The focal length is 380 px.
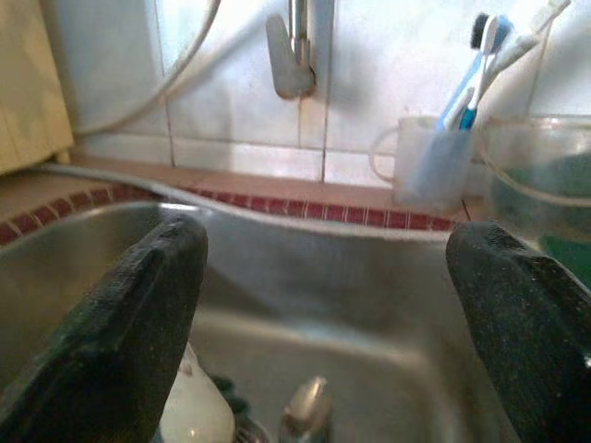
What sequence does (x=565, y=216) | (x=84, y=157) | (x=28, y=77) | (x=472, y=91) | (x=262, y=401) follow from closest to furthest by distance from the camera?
(x=565, y=216) → (x=472, y=91) → (x=262, y=401) → (x=28, y=77) → (x=84, y=157)

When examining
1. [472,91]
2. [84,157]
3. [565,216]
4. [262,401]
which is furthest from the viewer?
[84,157]

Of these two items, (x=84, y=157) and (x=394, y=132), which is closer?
(x=394, y=132)

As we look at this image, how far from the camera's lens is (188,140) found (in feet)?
1.444

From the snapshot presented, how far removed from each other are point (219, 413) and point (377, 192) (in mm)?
251

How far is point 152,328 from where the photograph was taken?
66 mm

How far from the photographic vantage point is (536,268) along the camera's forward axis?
0.232ft

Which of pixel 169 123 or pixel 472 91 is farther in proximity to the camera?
pixel 169 123

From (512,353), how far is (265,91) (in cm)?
36.8

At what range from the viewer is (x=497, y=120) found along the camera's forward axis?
28.9 cm

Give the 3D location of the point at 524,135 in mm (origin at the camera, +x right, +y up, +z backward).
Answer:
(165, 59, -268)

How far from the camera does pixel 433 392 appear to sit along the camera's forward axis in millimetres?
327

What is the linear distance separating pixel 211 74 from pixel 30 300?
0.278 m

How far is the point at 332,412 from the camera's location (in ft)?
1.069

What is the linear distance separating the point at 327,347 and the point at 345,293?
63 mm

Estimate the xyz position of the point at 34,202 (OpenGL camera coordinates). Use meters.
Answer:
(-0.245, 0.013, -0.347)

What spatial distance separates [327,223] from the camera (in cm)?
33.6

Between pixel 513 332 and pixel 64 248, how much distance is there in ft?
1.230

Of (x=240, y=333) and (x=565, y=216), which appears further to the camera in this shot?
(x=240, y=333)

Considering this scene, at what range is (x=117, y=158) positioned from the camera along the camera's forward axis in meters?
0.469

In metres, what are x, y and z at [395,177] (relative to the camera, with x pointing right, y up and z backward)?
(0.095, 0.037, -0.355)

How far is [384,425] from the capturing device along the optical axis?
315mm

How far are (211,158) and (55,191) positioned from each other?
16.3 centimetres
